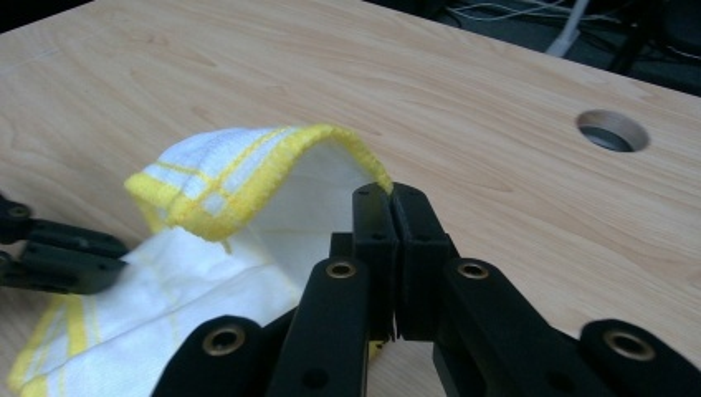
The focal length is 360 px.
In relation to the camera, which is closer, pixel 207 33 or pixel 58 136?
pixel 58 136

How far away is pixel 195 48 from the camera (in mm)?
352

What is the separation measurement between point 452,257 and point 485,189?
0.542ft

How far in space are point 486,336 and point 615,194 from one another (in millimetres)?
228

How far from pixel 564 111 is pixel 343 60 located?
0.194m

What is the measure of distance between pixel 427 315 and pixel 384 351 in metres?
0.098

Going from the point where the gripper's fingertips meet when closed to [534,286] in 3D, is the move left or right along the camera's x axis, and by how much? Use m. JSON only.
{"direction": "right", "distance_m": 0.088}

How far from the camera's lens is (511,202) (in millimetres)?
225

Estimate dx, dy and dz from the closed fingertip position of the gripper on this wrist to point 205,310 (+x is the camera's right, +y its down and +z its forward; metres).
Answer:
(-0.075, 0.045, 0.052)

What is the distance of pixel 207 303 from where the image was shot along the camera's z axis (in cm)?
16.7

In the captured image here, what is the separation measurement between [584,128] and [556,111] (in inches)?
1.07

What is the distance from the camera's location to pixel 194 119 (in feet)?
0.919

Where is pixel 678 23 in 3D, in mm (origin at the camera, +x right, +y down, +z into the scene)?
(678, -359, 740)

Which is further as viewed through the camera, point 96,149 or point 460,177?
point 96,149

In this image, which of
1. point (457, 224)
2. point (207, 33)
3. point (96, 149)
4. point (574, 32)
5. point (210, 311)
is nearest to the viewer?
point (210, 311)

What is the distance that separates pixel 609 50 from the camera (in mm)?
1535

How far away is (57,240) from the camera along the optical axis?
16.4cm

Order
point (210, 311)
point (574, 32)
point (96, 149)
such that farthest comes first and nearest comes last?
1. point (574, 32)
2. point (96, 149)
3. point (210, 311)

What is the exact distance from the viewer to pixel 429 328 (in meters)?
0.081

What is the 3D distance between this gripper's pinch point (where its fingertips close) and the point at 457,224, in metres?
0.116

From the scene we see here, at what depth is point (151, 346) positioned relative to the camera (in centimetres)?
14.8

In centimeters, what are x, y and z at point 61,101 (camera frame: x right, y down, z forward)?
(-24.1, -8.1, 29.8)

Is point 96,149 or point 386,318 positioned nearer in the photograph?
point 386,318

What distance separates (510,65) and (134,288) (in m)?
0.340

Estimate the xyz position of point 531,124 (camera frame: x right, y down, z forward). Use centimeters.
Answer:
(13.9, -5.6, 27.3)

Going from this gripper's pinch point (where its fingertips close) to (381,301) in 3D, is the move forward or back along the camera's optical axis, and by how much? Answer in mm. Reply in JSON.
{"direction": "back", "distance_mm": 31}

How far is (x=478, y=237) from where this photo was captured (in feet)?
0.682
